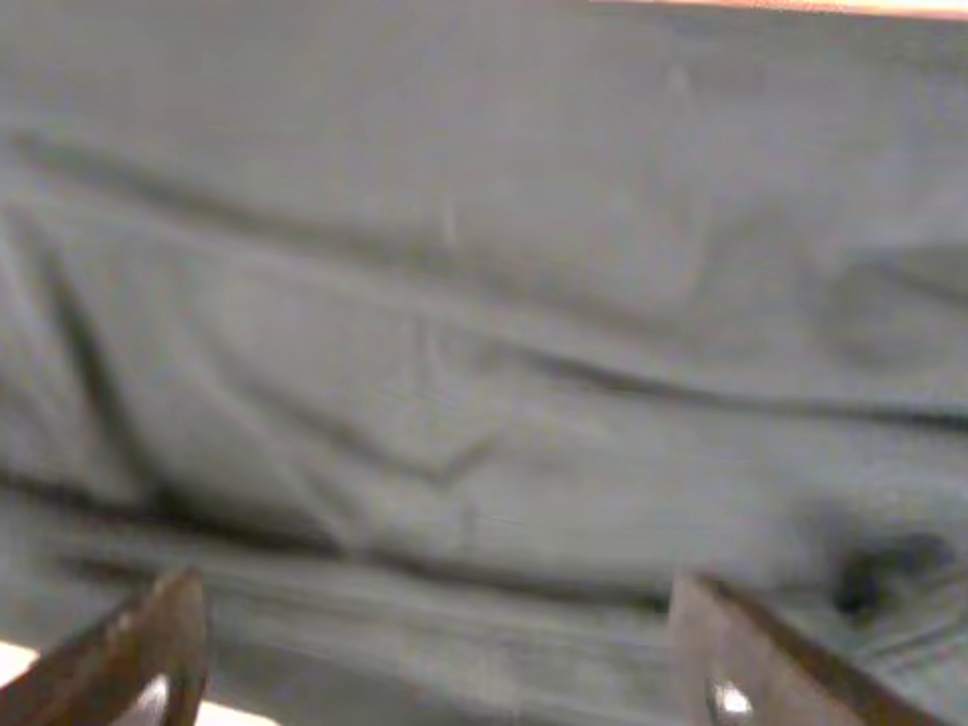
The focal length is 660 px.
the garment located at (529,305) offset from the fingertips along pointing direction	0.134 m.
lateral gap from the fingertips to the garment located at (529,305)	Right: 0.024 m.
